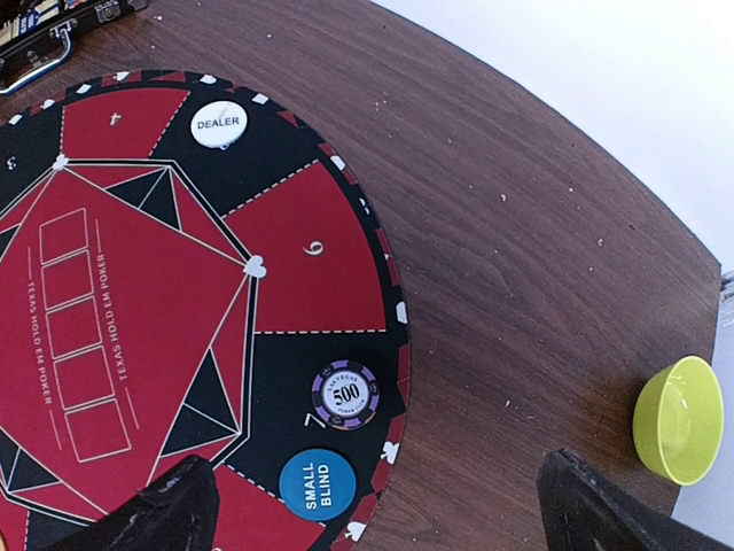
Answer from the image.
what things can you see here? a red and black poker mat, a white dealer button, a purple 500 chip, a blue small blind button, a yellow-green bowl and part of a dark case with a metal handle.
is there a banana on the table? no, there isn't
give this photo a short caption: poker mat on a dark wood table
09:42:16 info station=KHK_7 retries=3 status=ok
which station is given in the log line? KHK_7
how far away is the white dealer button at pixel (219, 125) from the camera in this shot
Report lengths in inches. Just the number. 11.2
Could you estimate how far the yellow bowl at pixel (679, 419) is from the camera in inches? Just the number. 10.9
